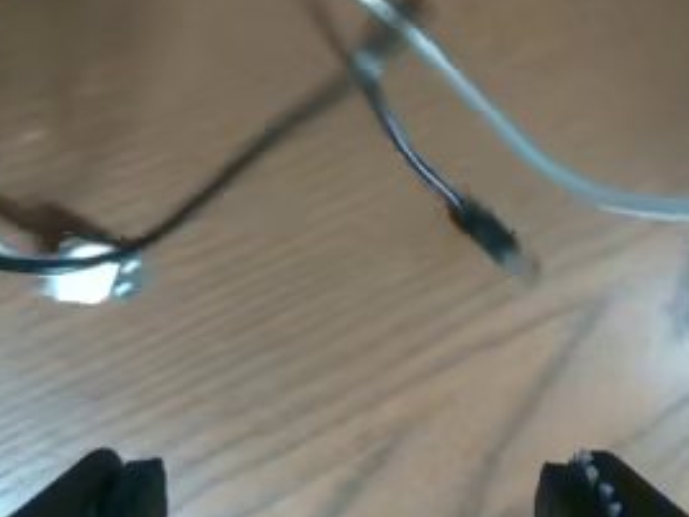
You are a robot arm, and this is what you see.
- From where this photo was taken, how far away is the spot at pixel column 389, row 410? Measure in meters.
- 0.275 meters.
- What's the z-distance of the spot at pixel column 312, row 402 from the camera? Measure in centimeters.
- 25.8 centimeters.
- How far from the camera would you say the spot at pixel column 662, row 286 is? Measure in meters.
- 0.355 meters.
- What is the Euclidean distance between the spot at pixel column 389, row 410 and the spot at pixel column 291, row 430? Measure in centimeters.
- 3.7 centimeters.
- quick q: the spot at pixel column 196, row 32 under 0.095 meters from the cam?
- No.
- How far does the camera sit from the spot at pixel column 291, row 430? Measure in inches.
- 10.0 inches.
